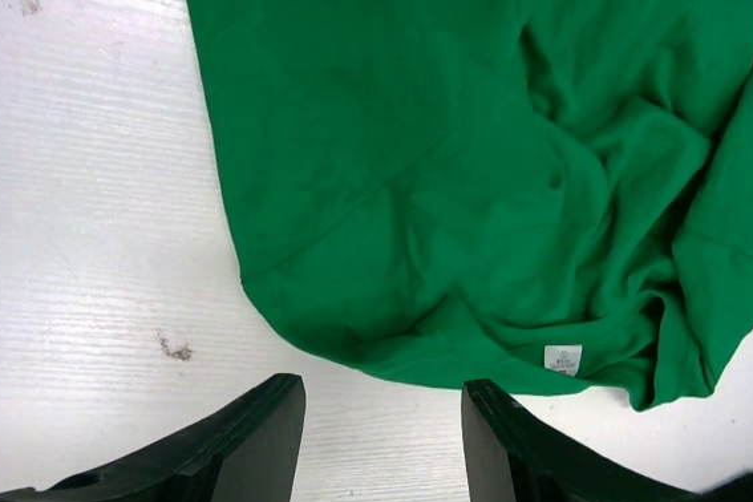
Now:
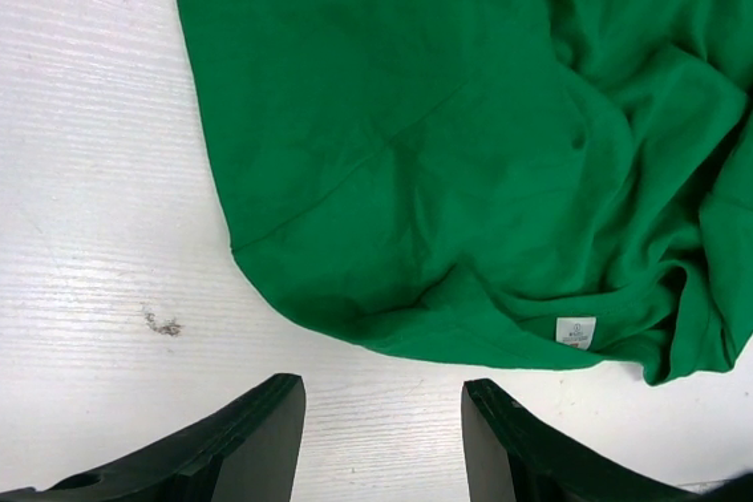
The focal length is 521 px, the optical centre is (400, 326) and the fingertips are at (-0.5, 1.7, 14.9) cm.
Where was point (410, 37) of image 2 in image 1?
[403, 93]
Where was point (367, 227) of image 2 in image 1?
[365, 260]
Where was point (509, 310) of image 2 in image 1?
[498, 337]
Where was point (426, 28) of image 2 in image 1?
[417, 85]
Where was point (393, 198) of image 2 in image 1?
[389, 234]
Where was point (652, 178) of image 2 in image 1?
[627, 215]
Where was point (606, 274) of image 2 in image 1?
[589, 303]
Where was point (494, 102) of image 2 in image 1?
[479, 149]
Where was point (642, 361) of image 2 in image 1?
[627, 387]
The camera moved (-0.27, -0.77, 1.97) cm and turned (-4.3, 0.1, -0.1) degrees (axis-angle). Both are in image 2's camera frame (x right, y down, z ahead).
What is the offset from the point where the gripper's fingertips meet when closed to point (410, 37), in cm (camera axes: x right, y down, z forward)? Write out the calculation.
In image 1: (403, 93)
Lens distortion: small
Without the rotation = (403, 93) rotated by (4.3, -0.1, 0.1) degrees = (403, 44)
Shift in x = 403 - 410 = -7 px, too small to triangulate
Depth by eye ≈ 21.7 cm
Right of the camera ≈ 0.4 cm
Down from the camera ≈ -12.2 cm
From the fingertips = (right, down, depth) - fingertips = (0.4, -12.2, 21.7) - (-0.5, 1.7, 14.9) = (0.9, -13.9, 6.8) cm
Would closing now pinch that exact spot? no
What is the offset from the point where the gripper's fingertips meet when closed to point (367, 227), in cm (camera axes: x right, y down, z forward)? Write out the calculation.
In image 1: (365, 260)
Lens distortion: small
Without the rotation = (365, 260) rotated by (4.3, -0.1, 0.1) degrees = (364, 220)
Shift in y = 220 - 227 = -7 px, too small to triangulate
Depth by eye ≈ 25.8 cm
Right of the camera = (x - centre x) · depth / focal length = (367 - 400) · 25.8 / 521 = -1.6 cm
Down from the camera = (y - centre y) · depth / focal length = (227 - 326) · 25.8 / 521 = -4.9 cm
From the fingertips = (right, down, depth) - fingertips = (-1.6, -4.9, 25.8) - (-0.5, 1.7, 14.9) = (-1.1, -6.6, 10.9) cm
Would closing now pinch that exact spot? no
